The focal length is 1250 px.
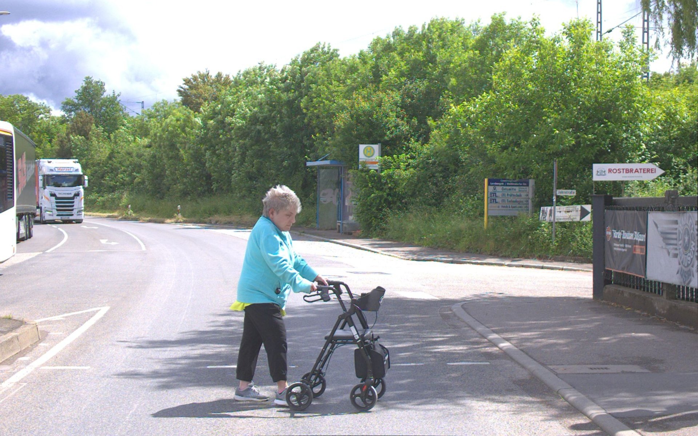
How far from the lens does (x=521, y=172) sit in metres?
35.7

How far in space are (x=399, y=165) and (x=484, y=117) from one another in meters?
8.91

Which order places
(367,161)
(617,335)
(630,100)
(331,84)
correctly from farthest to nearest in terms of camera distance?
1. (331,84)
2. (367,161)
3. (630,100)
4. (617,335)

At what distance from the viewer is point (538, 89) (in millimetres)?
36411

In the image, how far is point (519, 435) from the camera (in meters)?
7.86

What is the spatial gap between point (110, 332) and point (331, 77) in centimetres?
4745

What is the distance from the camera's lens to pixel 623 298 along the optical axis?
53.8 feet

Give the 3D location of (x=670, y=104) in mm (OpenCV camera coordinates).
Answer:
(10167, -3405, 39100)

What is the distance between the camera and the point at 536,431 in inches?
318

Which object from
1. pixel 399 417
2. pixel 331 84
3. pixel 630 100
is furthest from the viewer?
pixel 331 84

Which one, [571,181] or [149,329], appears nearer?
[149,329]

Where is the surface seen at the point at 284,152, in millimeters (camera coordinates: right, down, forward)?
(-3095, -3028, 62130)

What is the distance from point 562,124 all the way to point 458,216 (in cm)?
554

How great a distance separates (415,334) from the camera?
43.9 ft

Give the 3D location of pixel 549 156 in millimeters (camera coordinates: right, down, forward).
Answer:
(5842, -1624, 35913)

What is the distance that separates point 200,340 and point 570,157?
25779mm

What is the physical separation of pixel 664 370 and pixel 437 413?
267 centimetres

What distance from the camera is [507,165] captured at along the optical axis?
121 ft

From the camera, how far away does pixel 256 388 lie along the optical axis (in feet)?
29.6

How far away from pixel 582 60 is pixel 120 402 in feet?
91.0

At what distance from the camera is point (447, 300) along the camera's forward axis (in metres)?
18.6

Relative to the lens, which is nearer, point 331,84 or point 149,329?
point 149,329

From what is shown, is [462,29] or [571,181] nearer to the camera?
[571,181]
